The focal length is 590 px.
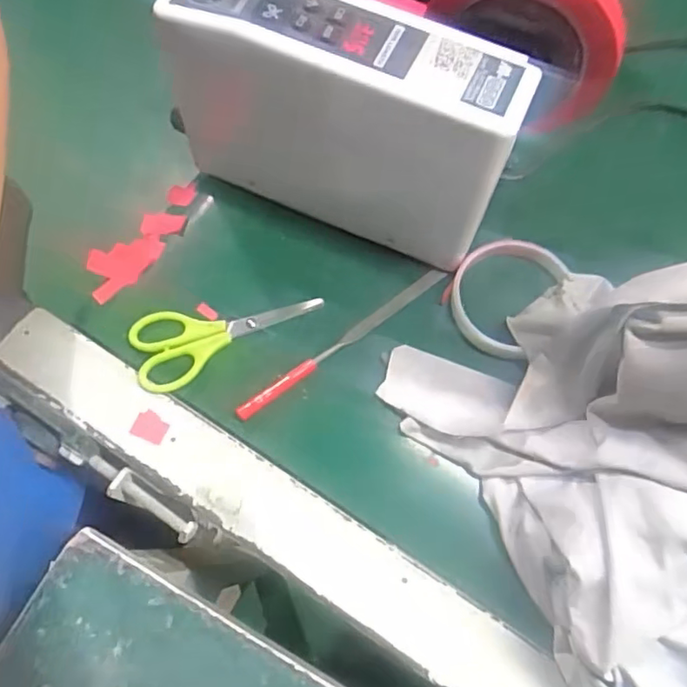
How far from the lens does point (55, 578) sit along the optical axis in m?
0.360

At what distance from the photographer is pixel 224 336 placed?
1.311ft

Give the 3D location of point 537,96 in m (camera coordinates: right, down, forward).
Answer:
(0.113, -0.144, 0.345)

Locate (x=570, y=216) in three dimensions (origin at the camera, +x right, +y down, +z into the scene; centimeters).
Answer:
(17.5, -9.8, 45.7)

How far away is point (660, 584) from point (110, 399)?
328mm

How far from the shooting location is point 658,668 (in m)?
0.274

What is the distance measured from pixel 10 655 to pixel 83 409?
0.146 m

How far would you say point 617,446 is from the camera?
0.319m

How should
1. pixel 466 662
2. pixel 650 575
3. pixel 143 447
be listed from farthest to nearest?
pixel 143 447, pixel 466 662, pixel 650 575

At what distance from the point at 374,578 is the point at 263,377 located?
0.473 feet

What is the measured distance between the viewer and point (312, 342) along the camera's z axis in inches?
15.98

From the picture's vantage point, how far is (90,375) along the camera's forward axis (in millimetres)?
393

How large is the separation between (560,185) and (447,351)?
0.162m

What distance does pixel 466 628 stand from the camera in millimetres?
337

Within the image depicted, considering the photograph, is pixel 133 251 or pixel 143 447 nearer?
pixel 143 447

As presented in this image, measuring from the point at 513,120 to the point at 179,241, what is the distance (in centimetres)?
25.0

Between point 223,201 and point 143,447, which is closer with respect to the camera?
point 143,447

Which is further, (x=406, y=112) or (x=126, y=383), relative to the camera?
(x=126, y=383)

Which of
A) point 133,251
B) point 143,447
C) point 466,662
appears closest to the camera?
point 466,662

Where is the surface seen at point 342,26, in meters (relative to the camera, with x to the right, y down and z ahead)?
(-0.001, -0.165, 0.309)

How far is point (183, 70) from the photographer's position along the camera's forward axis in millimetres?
383

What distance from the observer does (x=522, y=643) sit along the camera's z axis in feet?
1.097

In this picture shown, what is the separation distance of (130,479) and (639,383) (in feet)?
1.014
